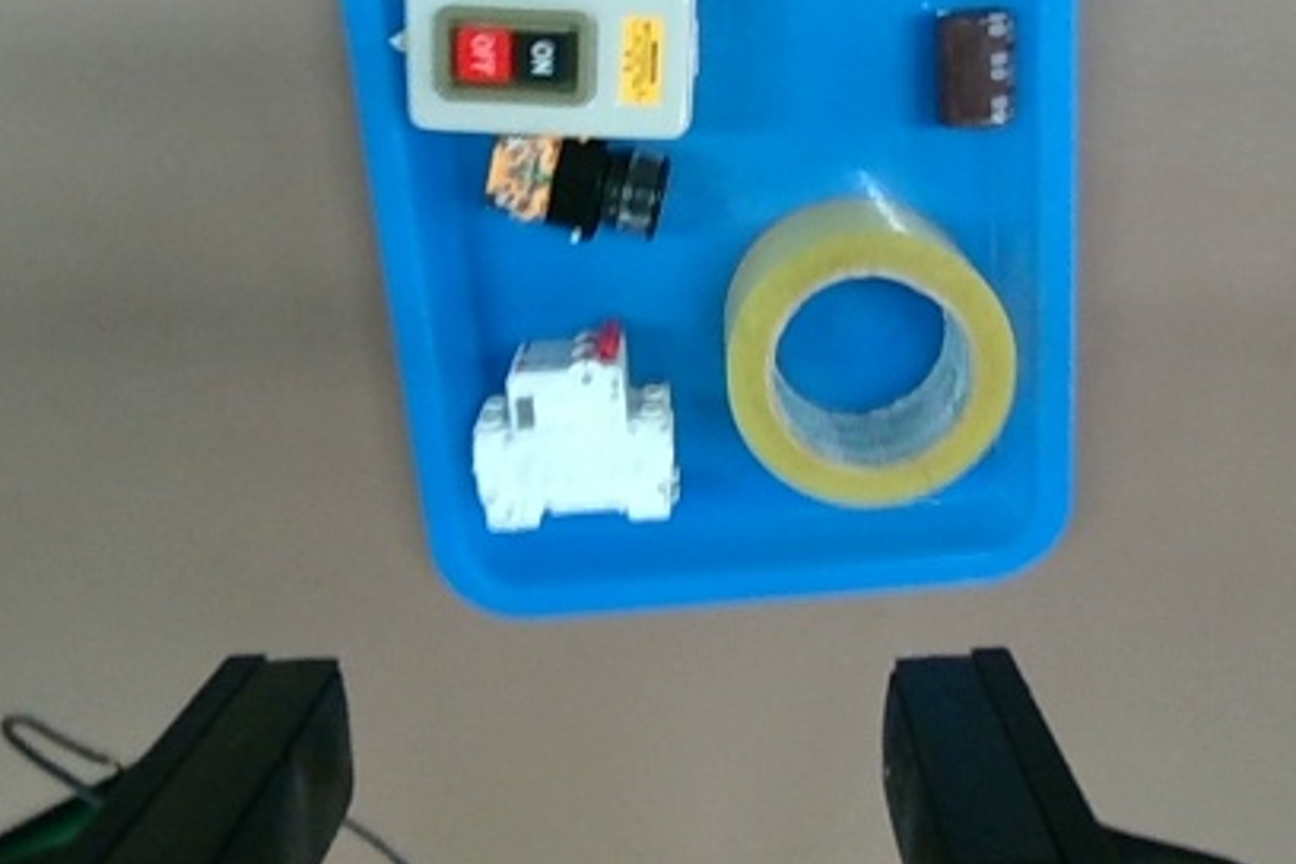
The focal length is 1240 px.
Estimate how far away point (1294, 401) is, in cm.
52.4
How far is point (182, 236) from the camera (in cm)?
49.5
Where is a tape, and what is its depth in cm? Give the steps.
Pixel: (887, 455)
Opposite edges: (864, 202), (878, 506)
Size in pixels = sqrt((878 - 864)**2 + (506 - 202)**2) = 304 px
Physical size ~ 11.8 cm
Depth = focal length * physical size / size in pixels = 1240 * 11.8 / 304 = 48.1 cm
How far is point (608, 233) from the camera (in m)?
0.497
